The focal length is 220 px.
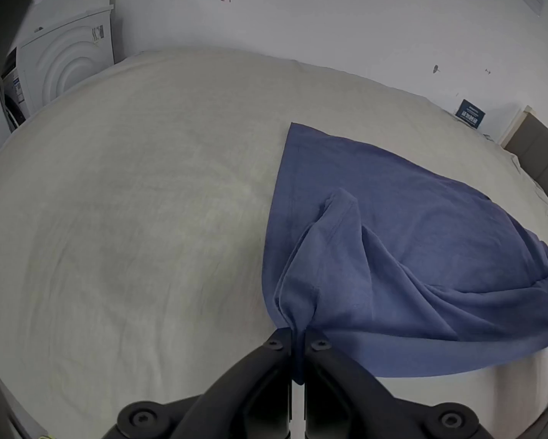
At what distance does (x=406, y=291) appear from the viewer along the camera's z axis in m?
0.171

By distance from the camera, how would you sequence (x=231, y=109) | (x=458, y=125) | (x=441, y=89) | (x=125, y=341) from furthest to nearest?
(x=441, y=89), (x=458, y=125), (x=231, y=109), (x=125, y=341)

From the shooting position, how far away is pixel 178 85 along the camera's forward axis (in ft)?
1.400

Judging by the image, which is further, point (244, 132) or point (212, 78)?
point (212, 78)

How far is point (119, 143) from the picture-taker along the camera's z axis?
0.921ft

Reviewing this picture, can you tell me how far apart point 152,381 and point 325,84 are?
69.4 centimetres

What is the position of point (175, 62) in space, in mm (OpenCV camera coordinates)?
(-352, -544, 587)

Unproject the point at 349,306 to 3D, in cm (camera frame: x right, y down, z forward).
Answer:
(5.9, 6.8, 15.6)

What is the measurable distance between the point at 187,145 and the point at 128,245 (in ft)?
0.533

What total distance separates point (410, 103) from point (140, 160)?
2.733 ft

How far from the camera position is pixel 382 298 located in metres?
0.173

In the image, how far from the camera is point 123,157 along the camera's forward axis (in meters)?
0.262

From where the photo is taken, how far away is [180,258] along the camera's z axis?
7.38 inches

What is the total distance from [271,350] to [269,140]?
0.929 feet

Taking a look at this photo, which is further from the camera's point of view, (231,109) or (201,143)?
(231,109)

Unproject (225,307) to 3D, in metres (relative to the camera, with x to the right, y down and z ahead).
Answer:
(-0.041, 0.071, 0.166)

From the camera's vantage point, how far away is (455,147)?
0.443m

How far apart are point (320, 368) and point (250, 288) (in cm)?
11.7

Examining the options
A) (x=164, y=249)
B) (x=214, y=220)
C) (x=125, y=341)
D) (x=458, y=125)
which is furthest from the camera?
(x=458, y=125)

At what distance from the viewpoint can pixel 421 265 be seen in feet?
0.658

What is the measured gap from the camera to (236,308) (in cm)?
16.7

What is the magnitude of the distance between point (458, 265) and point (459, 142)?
0.537 meters

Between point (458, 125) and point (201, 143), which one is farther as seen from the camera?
point (458, 125)
